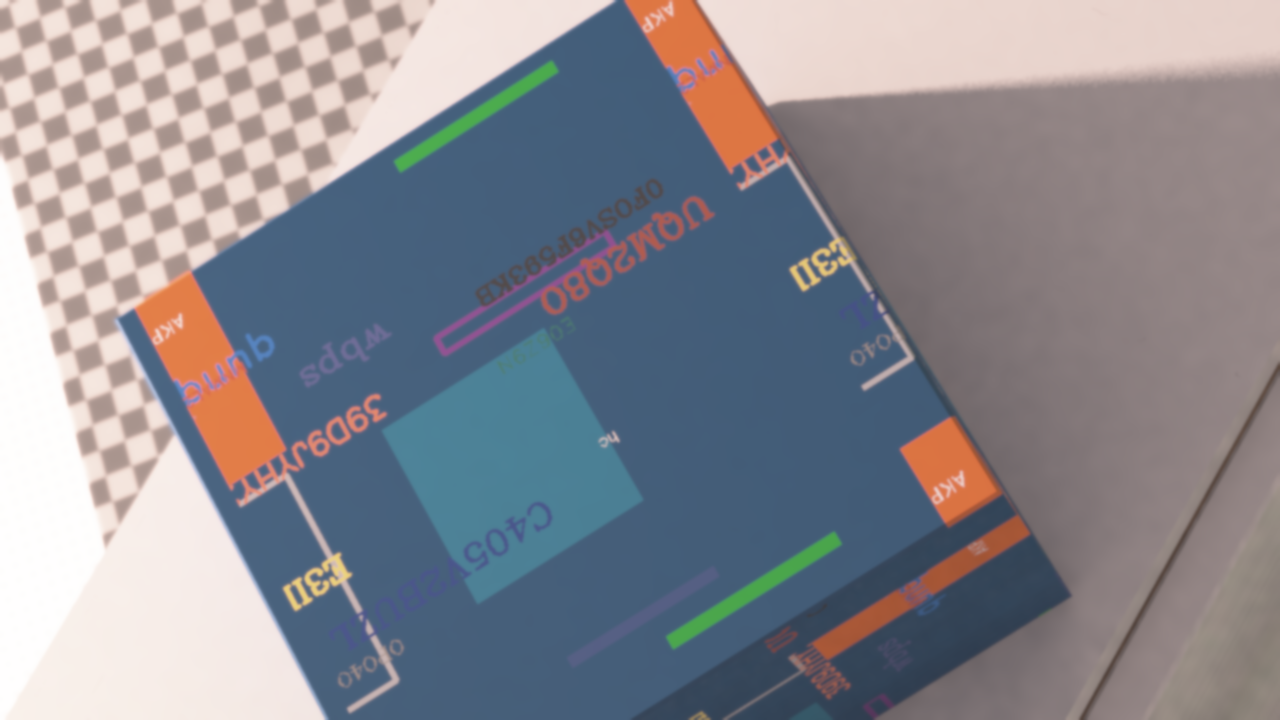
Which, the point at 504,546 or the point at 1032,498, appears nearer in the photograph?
the point at 504,546

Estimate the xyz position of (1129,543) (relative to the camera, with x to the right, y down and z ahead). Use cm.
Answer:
(10.1, 3.8, 85.7)

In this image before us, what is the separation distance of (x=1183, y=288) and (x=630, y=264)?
127mm

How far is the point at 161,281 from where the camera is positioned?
1.515m

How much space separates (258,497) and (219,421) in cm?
1.9

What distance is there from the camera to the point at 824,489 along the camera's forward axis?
2.608 ft

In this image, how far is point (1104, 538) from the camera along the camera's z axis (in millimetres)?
859

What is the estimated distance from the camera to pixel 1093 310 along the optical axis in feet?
2.871

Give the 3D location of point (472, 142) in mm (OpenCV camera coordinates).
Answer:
(-34, -44, 838)

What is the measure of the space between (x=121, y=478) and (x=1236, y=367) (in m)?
0.706

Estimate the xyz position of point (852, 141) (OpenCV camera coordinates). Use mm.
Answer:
(46, -47, 902)

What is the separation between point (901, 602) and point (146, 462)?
723 millimetres

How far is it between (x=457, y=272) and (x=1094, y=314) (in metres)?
0.140

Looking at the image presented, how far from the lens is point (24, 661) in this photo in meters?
2.213

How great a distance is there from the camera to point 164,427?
1496mm

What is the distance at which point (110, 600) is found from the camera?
3.005ft

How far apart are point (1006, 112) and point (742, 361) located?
0.118m

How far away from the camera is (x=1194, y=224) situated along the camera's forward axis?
0.875m

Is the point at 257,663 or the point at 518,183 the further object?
the point at 257,663

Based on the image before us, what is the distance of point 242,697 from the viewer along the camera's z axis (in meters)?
0.900
